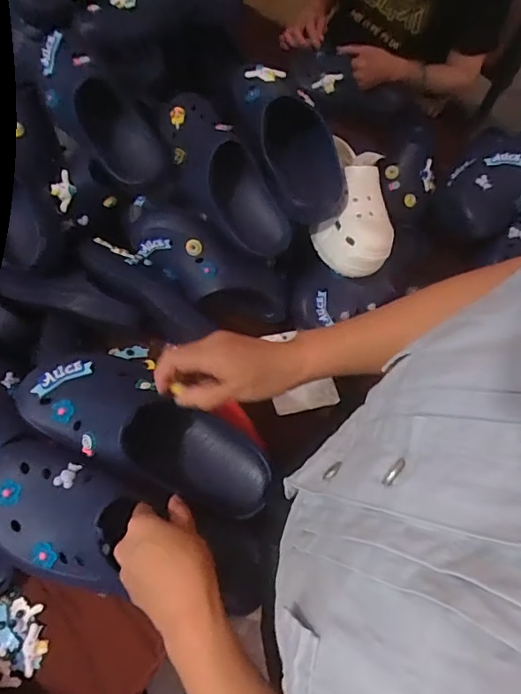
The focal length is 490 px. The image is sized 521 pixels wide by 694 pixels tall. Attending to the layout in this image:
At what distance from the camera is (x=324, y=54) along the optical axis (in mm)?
1010

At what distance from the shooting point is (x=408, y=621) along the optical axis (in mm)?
183

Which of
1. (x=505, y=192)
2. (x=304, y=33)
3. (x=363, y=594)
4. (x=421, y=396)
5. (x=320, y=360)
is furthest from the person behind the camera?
(x=304, y=33)

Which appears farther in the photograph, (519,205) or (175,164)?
(519,205)

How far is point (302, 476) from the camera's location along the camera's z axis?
1.108 feet

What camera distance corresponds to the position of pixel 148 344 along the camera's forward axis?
85.6cm

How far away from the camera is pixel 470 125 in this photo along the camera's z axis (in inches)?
50.51

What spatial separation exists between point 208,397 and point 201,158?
0.426m

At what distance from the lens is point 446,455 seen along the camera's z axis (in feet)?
0.692

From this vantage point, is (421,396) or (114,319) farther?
(114,319)

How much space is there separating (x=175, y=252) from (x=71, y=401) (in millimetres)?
330

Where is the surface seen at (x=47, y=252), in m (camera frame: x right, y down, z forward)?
(-0.342, -0.151, 0.786)

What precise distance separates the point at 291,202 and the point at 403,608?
0.602m

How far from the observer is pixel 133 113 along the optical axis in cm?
71.1

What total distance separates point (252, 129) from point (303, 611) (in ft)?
2.135

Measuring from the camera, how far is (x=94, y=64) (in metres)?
0.686

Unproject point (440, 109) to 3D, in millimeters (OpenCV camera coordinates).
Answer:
(439, -580, 1200)

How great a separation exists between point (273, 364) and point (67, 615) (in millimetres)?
547

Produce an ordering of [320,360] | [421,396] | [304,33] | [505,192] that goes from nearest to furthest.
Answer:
[421,396]
[320,360]
[505,192]
[304,33]

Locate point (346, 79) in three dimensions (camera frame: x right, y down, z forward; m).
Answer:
(0.179, -0.557, 1.019)

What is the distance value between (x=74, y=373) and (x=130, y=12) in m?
0.625

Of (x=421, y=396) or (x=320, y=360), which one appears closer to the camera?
(x=421, y=396)

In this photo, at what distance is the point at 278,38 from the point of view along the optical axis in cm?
111.2
